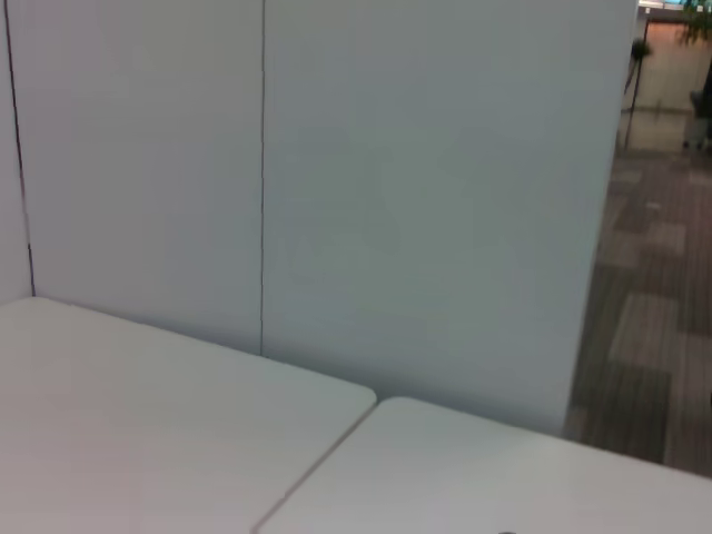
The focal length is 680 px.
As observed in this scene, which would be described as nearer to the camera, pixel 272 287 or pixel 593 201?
pixel 593 201

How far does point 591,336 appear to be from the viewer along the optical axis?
289.1cm

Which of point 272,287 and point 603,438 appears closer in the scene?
point 272,287

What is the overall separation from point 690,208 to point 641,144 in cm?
132.6

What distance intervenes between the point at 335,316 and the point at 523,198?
0.274 metres

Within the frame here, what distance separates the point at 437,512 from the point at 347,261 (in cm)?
31.4

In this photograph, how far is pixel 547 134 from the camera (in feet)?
2.215

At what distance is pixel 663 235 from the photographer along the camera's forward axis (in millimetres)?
4457

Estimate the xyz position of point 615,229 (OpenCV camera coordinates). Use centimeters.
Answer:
(177.4, -27.1, 453.8)

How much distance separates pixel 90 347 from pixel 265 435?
318 millimetres

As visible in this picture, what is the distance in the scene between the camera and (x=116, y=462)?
65.9 cm

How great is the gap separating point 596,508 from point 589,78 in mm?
400

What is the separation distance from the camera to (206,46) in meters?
0.806

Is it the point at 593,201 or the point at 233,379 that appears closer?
the point at 593,201

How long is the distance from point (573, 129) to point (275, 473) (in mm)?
440

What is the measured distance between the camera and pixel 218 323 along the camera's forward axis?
3.025 ft

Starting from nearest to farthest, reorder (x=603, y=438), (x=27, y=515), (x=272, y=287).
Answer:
(x=27, y=515) → (x=272, y=287) → (x=603, y=438)

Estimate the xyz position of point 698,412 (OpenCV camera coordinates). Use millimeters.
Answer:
(1188, 483, 2329)

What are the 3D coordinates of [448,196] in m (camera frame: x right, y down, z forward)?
(0.109, -0.081, 0.735)

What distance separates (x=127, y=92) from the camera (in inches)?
34.25

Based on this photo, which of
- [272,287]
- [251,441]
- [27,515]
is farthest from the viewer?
[272,287]

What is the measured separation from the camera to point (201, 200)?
2.867 feet

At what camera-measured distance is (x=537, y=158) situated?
686mm
